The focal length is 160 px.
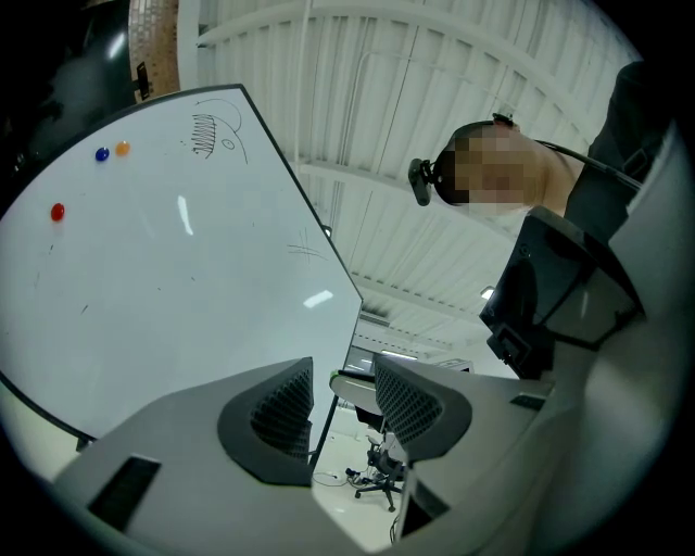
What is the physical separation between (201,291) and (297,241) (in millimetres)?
340

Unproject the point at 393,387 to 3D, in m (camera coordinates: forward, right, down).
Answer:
(0.089, 0.029, 0.069)

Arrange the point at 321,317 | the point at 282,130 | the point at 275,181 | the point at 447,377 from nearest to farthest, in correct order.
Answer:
the point at 447,377 → the point at 275,181 → the point at 321,317 → the point at 282,130

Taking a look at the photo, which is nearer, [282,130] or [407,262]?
[282,130]

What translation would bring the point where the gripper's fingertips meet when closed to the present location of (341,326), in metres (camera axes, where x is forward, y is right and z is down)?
(0.697, -0.036, 0.195)

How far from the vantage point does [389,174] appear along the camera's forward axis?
147.5cm

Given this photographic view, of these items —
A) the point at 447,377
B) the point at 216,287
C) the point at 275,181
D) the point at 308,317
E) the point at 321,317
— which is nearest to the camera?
the point at 447,377

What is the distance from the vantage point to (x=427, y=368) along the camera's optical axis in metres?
0.09

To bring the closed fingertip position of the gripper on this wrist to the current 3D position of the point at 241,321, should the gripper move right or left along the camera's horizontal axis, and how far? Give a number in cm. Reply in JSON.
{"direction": "left", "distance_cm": 27.1}

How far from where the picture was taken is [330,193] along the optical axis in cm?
180.8

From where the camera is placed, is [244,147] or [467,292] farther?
[467,292]

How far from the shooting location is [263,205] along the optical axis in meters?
0.42

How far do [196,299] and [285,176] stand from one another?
466 mm

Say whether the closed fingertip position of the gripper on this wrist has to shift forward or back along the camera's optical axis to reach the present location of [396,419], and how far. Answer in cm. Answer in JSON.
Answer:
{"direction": "back", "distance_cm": 2.7}

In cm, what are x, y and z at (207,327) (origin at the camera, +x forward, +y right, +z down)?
(28.5, -30.2, 10.9)

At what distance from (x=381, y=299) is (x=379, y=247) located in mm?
1262

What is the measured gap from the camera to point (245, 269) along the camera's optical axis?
1.248ft

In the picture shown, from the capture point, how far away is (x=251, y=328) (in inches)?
15.10

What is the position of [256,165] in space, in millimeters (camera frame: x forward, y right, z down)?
(391, -265, -329)

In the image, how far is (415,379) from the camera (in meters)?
0.08

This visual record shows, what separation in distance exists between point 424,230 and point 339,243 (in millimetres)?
1215

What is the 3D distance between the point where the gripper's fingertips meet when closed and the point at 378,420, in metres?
0.17

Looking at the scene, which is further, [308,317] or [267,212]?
[308,317]

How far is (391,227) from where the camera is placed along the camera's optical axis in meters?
1.97

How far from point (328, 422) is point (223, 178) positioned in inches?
41.32

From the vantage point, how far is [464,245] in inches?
71.48

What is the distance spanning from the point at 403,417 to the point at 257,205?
523 millimetres
